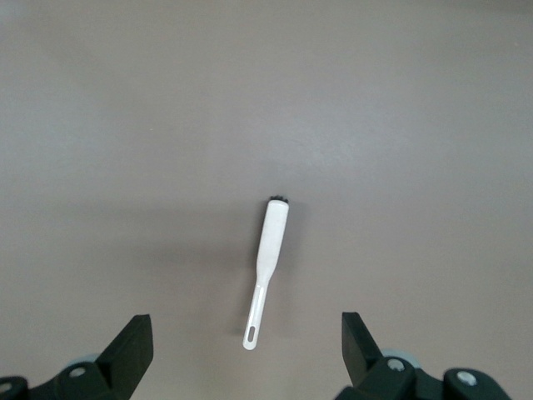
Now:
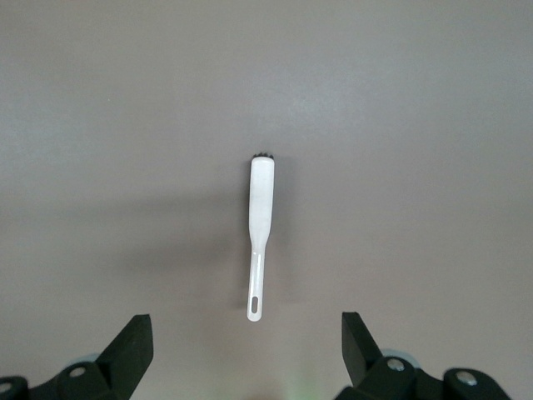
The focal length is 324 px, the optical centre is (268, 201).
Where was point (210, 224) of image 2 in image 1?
[221, 253]
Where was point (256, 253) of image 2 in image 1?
[259, 286]
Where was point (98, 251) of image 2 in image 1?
[116, 262]
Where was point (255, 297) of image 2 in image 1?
[252, 327]
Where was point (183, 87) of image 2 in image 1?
[218, 129]
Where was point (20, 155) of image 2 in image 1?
[65, 167]
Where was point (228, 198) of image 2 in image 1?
[242, 232]
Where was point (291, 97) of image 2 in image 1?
[312, 150]
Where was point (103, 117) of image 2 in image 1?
[143, 145]
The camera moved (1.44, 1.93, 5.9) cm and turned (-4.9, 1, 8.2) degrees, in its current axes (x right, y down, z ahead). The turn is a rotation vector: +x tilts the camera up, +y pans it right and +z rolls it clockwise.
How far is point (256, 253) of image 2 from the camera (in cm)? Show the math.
Same point in image 1: (259, 286)
Lens distortion: small
Corrected for the turn = (259, 286) rotated by (4.9, -1, -8.2) degrees = (264, 258)
Shift in x = 264 - 256 = 8 px, too small to triangulate
Estimated depth ≈ 56.2 cm
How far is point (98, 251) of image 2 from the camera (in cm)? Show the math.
Same point in image 1: (116, 262)
Lens distortion: small
Corrected for the turn = (116, 262) rotated by (4.9, -1, -8.2) degrees = (120, 255)
Shift in x = 120 - 98 = 22 px
Pixels from centre = 120 - 268 = -148 px
Depth = (focal length * move right - pixels from centre * move ahead) / shift = (324 * 1.44 - (-148) * 5.9) / 22 = (466.56 - (-873.2)) / 22 = 1339.76 / 22 = 60.9 cm
